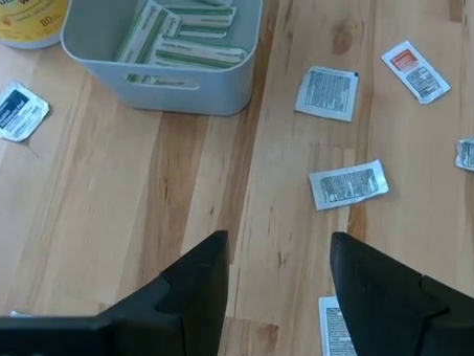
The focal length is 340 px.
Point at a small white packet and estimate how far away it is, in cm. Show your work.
Pixel: (403, 59)
Endpoints: (393, 47), (437, 97)
Span in pixels = √((437 − 393)² + (97 − 47)²) = 67 px
True span ≈ 6.3 cm
Depth = focal length × true span / span in pixels = 340 × 6.3 / 67 = 32.0 cm
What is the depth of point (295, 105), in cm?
30.6
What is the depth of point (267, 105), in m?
0.307
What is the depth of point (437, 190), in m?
0.283
